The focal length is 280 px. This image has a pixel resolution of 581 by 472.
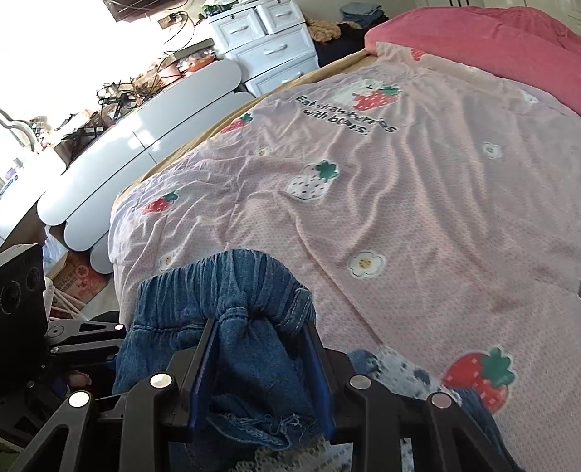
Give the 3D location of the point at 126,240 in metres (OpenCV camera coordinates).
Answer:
(-0.267, 0.004, 0.400)

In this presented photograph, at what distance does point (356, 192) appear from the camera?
31.5cm

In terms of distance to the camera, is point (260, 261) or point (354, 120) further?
point (354, 120)

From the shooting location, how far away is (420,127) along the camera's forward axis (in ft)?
1.190

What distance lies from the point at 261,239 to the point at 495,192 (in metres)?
0.283

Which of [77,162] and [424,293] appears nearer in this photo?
[424,293]

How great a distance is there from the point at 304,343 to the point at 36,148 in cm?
166.0

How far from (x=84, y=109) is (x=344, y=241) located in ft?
5.222

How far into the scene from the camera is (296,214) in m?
0.320

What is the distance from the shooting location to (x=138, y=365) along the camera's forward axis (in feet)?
0.396

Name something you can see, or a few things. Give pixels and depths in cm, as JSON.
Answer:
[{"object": "white dresser", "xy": [272, 47], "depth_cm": 126.0}, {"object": "cluttered white desk", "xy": [136, 138], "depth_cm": 106.5}, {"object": "waistband", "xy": [236, 283], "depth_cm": 11.9}]

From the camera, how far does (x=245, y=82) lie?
1.274 metres

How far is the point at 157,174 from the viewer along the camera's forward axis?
55.6 centimetres

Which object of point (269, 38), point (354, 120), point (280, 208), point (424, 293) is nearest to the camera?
point (424, 293)

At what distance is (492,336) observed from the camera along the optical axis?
6.62 inches

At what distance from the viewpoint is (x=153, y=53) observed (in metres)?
1.194

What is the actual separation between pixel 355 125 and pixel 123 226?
45.1 cm

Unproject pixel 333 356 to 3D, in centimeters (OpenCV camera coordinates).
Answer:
(1.6, 4.2, 9.2)
